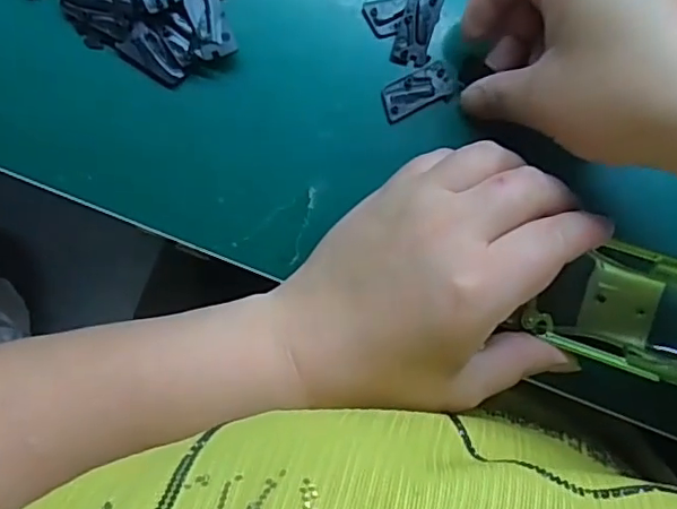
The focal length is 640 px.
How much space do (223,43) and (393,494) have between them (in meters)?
0.206

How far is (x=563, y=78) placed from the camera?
240 mm

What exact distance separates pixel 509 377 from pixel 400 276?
7.0cm

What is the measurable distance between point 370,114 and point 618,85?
0.378ft

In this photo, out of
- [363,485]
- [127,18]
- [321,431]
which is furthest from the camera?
[127,18]

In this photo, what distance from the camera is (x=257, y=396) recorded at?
247 millimetres

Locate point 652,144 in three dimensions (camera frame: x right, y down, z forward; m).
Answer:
(0.112, -0.039, 0.226)

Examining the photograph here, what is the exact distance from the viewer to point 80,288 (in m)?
0.978

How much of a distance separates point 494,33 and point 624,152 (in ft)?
0.290

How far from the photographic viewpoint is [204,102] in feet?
0.983

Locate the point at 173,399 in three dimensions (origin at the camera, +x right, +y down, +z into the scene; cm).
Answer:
(-6.1, 5.4, 24.0)

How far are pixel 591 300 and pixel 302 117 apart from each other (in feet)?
0.535

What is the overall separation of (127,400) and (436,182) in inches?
5.64

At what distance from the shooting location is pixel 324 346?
24.7 centimetres

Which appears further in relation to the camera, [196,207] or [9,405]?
[196,207]

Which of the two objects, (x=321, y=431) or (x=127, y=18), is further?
(x=127, y=18)

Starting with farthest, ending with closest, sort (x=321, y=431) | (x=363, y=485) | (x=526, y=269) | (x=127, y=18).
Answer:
(x=127, y=18)
(x=526, y=269)
(x=321, y=431)
(x=363, y=485)

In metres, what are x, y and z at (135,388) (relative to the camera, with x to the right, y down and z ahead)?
(-0.075, 0.050, 0.241)

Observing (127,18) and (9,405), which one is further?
(127,18)

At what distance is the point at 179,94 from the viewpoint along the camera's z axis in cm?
29.8

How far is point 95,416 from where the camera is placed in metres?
0.243

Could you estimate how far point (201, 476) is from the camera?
19.0cm

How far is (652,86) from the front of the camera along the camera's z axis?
8.61 inches
